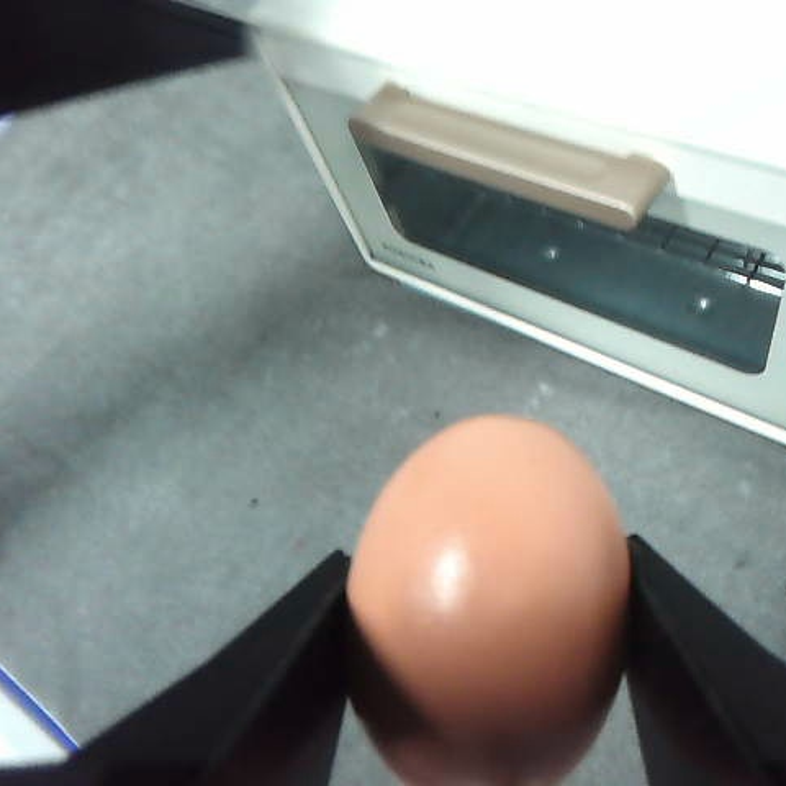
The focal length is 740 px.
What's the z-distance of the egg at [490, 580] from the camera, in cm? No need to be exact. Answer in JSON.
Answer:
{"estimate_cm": 10}
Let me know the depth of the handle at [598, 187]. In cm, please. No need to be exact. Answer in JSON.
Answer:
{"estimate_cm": 27}
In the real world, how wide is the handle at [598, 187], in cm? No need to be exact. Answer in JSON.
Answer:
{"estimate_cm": 3}
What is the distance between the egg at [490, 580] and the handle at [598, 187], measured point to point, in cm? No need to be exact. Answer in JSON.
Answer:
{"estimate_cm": 20}
